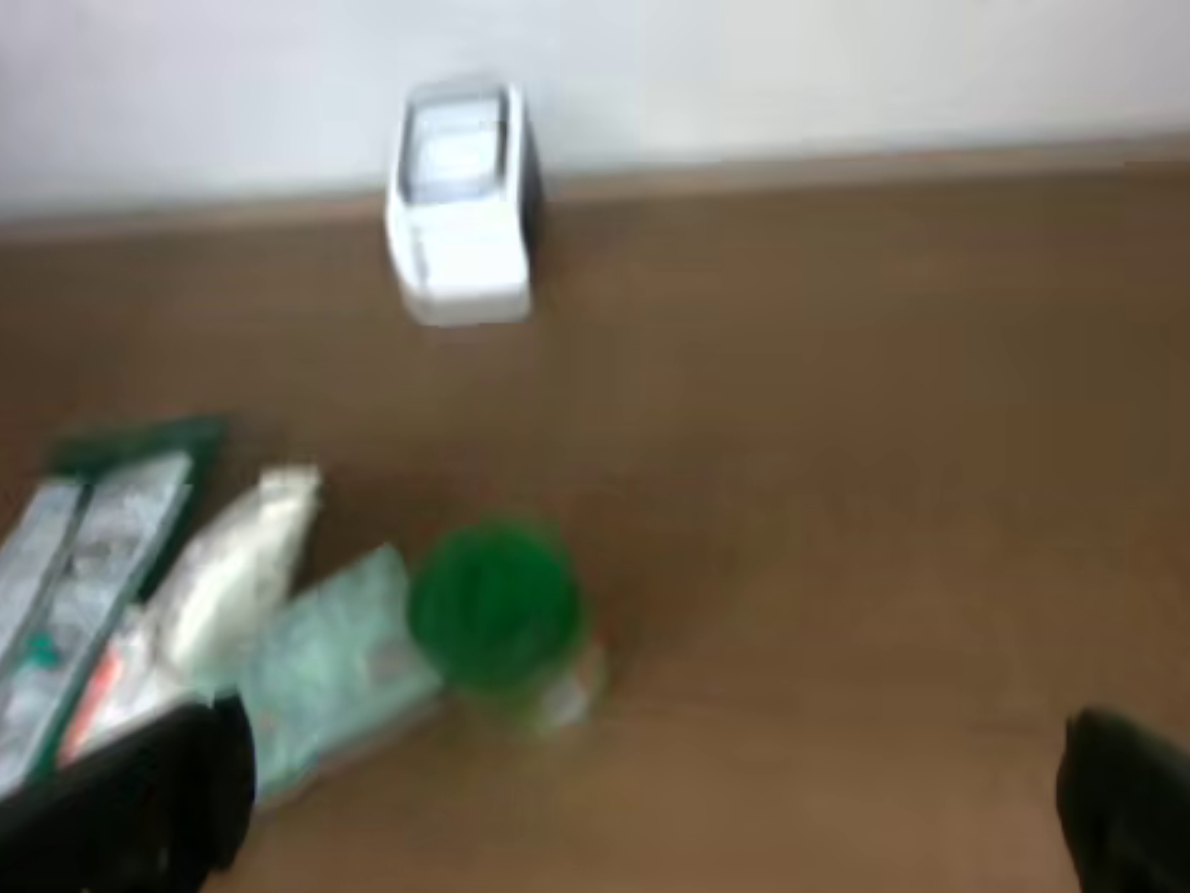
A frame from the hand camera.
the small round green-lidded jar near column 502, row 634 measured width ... 6 cm
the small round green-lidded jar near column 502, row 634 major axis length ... 9 cm
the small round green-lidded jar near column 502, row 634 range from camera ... 31 cm
